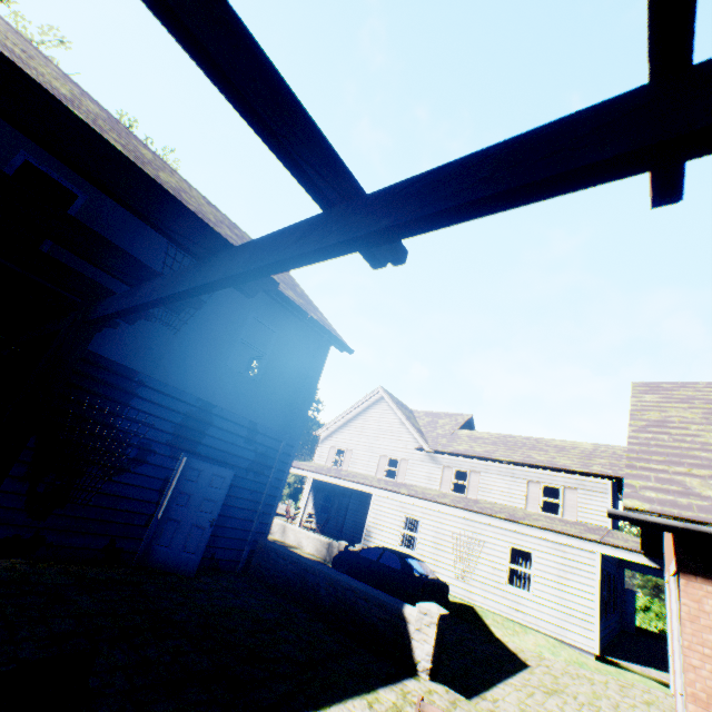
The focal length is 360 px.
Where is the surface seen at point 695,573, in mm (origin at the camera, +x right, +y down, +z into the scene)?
(4568, 2923, 4785)

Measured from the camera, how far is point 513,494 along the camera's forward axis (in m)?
20.0

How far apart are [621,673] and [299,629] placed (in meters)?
11.8

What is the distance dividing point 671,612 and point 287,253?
11081mm

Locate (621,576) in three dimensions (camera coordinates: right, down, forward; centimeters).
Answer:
(1599, 1331, 2145)

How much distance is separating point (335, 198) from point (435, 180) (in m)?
0.35

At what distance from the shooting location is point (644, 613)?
3528cm

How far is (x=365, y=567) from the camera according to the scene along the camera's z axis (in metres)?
13.5

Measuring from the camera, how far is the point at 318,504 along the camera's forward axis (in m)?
27.3

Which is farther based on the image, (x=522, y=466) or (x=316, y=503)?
(x=316, y=503)

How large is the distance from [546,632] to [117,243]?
1779cm

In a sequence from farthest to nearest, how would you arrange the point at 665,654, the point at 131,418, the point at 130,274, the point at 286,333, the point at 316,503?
the point at 316,503, the point at 665,654, the point at 286,333, the point at 131,418, the point at 130,274

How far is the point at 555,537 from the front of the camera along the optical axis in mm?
13883

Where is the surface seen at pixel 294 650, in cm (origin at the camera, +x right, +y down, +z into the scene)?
(-96, 456, 551)

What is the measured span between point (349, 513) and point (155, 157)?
23266 millimetres

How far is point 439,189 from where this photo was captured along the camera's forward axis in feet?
2.72

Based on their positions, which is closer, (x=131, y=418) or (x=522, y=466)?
(x=131, y=418)

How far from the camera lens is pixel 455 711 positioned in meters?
5.11

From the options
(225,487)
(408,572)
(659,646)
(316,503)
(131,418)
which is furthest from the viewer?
(316,503)

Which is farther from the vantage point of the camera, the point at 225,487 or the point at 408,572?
the point at 408,572

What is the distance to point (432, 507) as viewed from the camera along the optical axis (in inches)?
676

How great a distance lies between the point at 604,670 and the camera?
11.2 meters

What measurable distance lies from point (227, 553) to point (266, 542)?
3.18 feet
